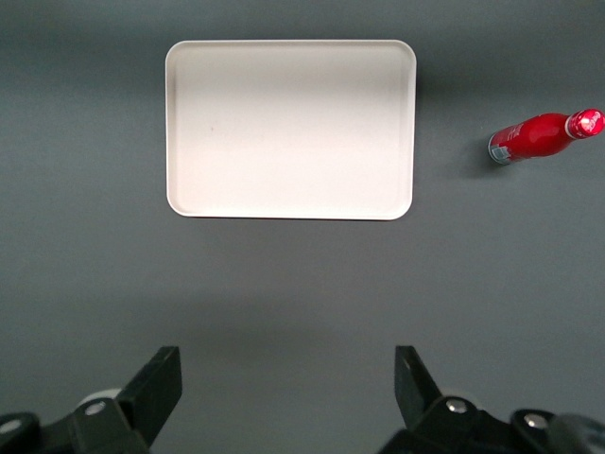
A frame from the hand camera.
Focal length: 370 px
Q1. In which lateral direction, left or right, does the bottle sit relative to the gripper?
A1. Right.

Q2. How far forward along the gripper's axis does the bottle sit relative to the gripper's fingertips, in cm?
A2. 28.6 centimetres.

